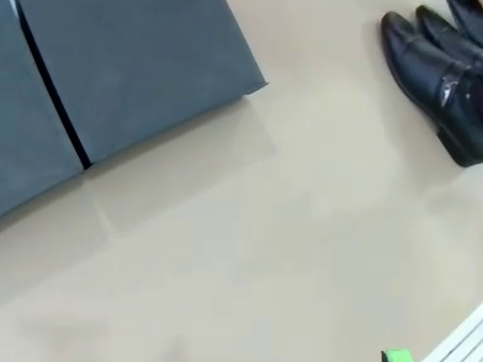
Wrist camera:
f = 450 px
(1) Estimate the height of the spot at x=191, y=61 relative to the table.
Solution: 7.2 centimetres
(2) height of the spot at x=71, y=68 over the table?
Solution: 8.2 centimetres
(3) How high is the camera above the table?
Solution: 46.8 centimetres
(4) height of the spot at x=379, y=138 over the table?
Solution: 0.0 centimetres
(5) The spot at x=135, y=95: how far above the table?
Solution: 6.9 centimetres
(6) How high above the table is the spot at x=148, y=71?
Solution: 7.4 centimetres
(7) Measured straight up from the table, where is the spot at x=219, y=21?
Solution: 8.0 centimetres
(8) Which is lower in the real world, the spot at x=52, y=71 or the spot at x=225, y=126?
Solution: the spot at x=225, y=126
